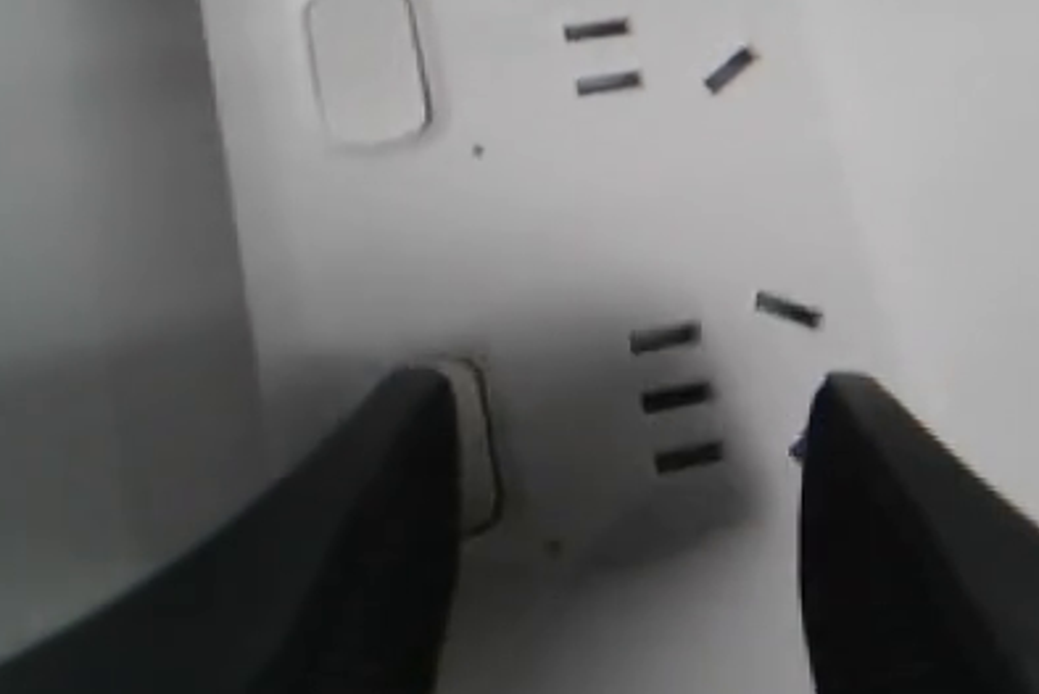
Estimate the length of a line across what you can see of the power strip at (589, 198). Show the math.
Physical size ≈ 6.5 cm
Edge pixels: (243, 253), (837, 159)
Apparent size = √((837 - 243)² + (253 - 159)²) = 601 px
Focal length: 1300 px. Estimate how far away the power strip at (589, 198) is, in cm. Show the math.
Distance from the camera = focal length × physical size / apparent size = 1300 × 6.5 / 601 = 14.1 cm
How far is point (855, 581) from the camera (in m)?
0.100
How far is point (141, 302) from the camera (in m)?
0.153
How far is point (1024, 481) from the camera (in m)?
0.173
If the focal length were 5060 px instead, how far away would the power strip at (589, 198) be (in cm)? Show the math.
Distance from the camera = focal length × physical size / apparent size = 5060 × 6.5 / 601 = 54.7 cm
